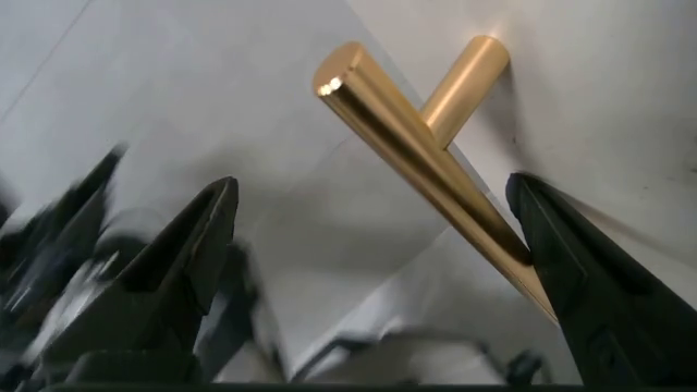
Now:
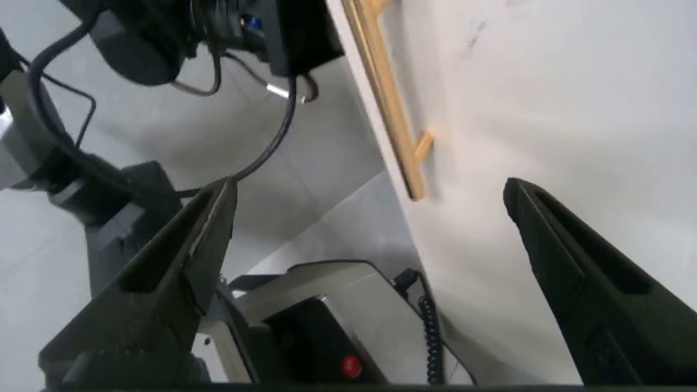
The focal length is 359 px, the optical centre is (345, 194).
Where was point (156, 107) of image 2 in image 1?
[255, 164]
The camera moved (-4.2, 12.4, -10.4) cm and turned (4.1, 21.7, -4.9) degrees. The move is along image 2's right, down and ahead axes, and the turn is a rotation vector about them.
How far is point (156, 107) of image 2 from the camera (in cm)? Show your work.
In image 1: (255, 164)
Lens distortion: small
With the camera's turn undone = (255, 164) rotated by (-4.1, -21.7, 4.9) degrees = (90, 171)
Disparity in x = 90 − 156 = -66 px
Pixels from centre = 90 − 345 = -255 px
Depth = (focal length × move right − pixels from centre × move ahead) / disparity = (359 × (-4.2) − (-255) × (-10.4)) / (-66) = (-1507.8 − 2652) / (-66) = -4159.8 / (-66) = 63.0 cm
